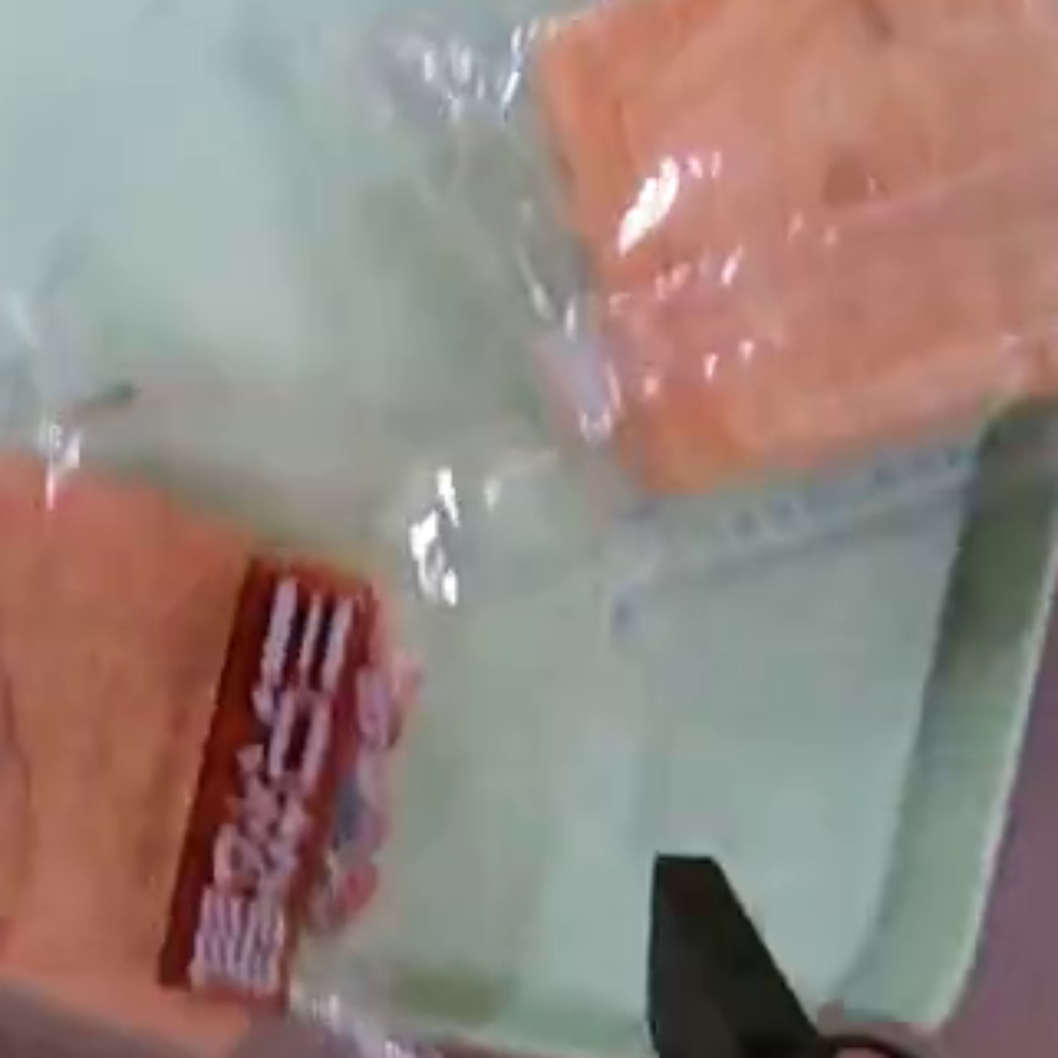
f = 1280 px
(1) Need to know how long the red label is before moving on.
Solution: About 2.4 in
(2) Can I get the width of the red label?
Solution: About 0.8 in
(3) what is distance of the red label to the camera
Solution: About 6.9 in
